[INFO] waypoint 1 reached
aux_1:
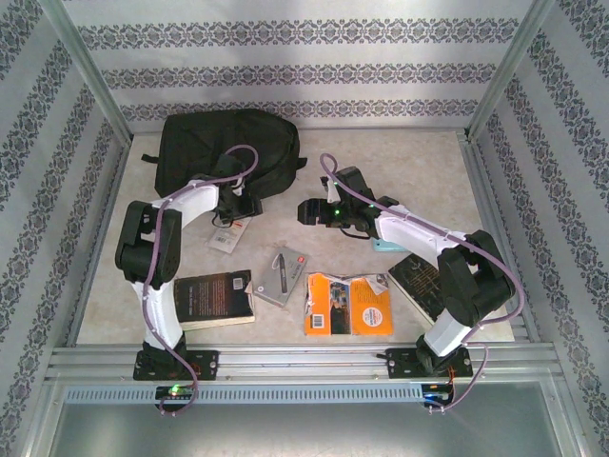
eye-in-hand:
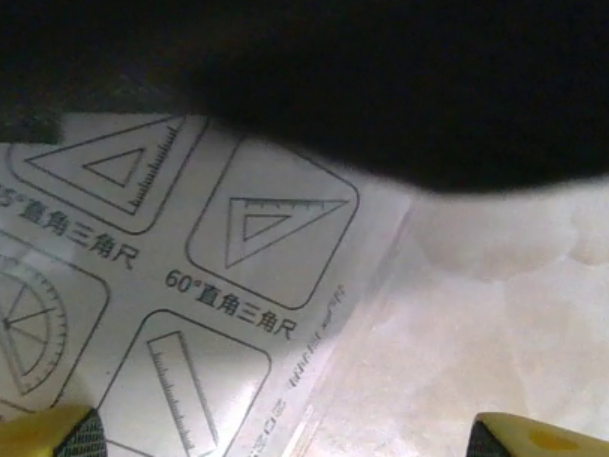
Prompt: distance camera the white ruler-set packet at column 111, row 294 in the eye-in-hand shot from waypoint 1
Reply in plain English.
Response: I'd estimate 0.099 m.

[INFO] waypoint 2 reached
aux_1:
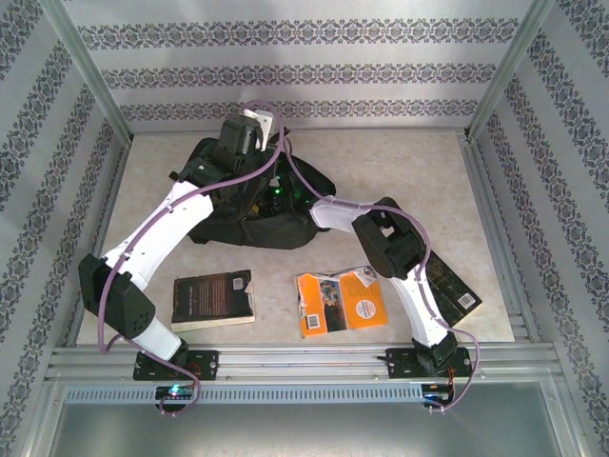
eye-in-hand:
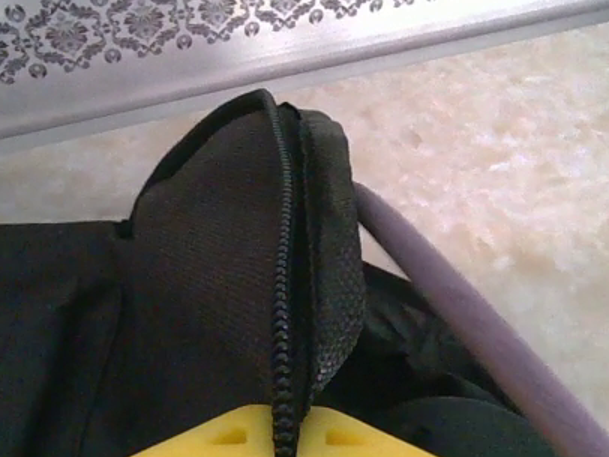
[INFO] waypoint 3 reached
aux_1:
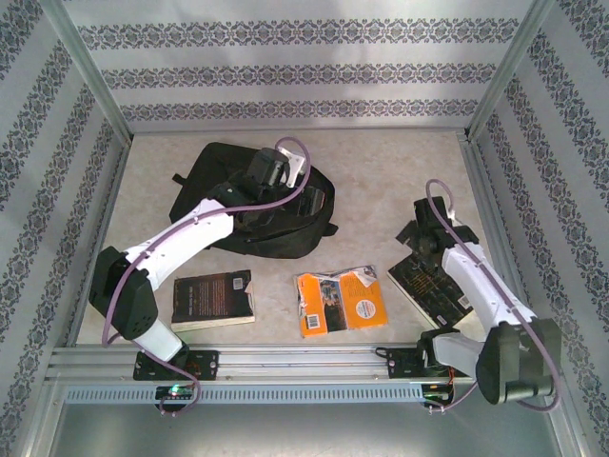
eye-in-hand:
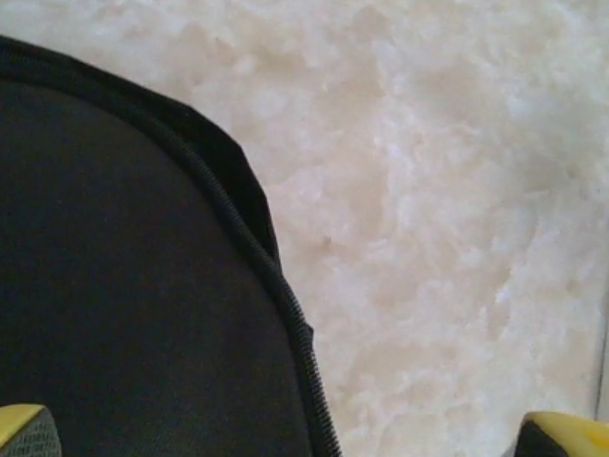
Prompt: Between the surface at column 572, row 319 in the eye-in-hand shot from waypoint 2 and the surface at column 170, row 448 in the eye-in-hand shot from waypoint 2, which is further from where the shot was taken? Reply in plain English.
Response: It would be the surface at column 572, row 319 in the eye-in-hand shot from waypoint 2.

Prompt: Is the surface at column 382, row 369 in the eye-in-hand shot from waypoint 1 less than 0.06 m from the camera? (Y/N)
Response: N

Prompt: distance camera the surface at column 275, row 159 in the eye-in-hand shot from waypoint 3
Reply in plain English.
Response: 0.360 m from the camera.

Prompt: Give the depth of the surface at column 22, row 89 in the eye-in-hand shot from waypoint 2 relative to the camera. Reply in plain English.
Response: It's 0.467 m away.

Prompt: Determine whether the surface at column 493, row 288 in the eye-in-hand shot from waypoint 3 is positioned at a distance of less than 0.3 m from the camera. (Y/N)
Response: N

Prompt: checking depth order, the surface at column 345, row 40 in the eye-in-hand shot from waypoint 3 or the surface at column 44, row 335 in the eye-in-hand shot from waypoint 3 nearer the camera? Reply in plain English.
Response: The surface at column 44, row 335 in the eye-in-hand shot from waypoint 3 is the nearer one.

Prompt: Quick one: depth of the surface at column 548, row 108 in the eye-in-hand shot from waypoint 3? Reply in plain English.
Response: 0.444 m, roughly.

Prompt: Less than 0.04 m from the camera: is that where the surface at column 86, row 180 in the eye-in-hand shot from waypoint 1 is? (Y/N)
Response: N

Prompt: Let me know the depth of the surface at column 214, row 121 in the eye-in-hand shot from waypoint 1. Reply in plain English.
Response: About 0.098 m from the camera.

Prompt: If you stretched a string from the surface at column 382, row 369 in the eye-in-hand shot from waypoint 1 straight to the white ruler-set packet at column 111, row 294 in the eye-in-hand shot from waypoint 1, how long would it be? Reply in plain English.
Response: Roughly 0.056 m in a straight line.

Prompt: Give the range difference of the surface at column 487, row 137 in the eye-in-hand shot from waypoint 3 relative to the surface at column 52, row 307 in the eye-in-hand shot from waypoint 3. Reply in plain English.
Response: It's 0.154 m farther away.

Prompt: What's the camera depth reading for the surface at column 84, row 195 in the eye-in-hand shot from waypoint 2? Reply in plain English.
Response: About 0.453 m.

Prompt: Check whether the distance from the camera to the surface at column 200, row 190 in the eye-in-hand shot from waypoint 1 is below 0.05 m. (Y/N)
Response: N

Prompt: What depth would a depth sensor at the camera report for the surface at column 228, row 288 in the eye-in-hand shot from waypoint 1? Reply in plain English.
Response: I'd say 0.105 m.

